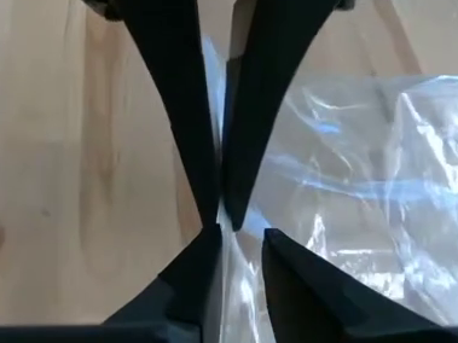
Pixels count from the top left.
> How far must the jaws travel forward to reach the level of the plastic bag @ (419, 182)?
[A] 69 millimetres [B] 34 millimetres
A
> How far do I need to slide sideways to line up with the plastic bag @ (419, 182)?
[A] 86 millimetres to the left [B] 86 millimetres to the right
B
